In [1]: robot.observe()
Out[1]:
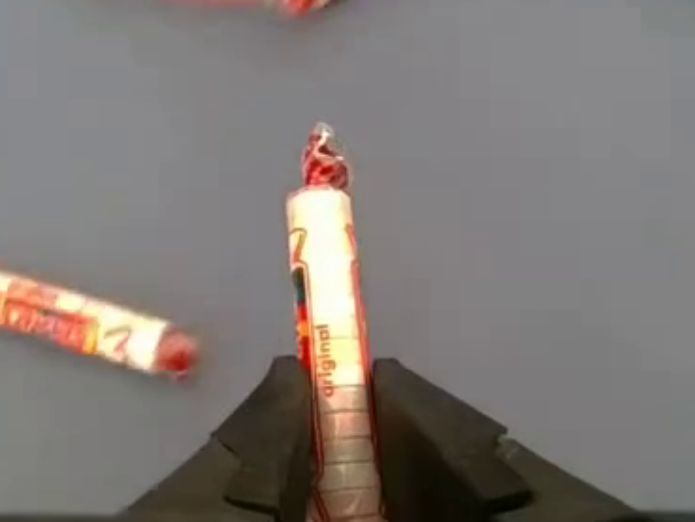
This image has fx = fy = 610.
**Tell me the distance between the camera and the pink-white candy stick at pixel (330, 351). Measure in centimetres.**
Maybe 10.0 cm.

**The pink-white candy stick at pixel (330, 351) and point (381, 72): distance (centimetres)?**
About 10.6 cm apart.

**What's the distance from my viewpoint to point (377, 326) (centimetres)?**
It's about 14.5 cm away.

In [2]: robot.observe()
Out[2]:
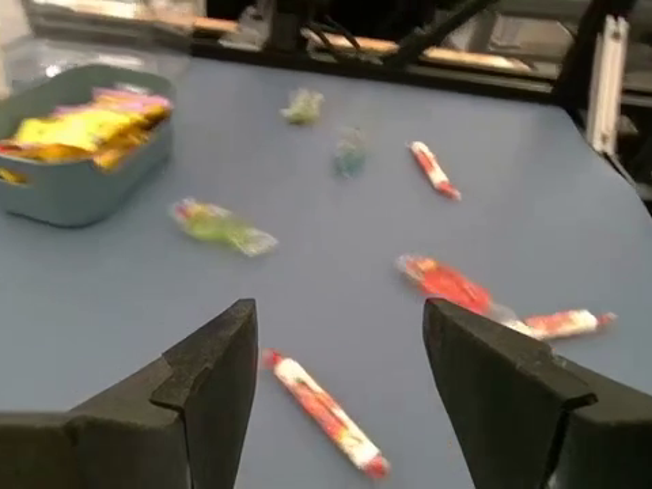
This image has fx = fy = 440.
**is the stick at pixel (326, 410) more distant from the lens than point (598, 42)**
no

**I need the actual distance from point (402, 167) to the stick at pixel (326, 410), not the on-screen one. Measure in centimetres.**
They're about 25.9 cm apart.

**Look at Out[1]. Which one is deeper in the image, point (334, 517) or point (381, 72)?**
That would be point (381, 72).

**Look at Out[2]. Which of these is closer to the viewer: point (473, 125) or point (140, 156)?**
The nearer one is point (140, 156).

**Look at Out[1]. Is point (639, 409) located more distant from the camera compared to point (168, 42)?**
no

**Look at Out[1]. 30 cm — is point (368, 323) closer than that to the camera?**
yes

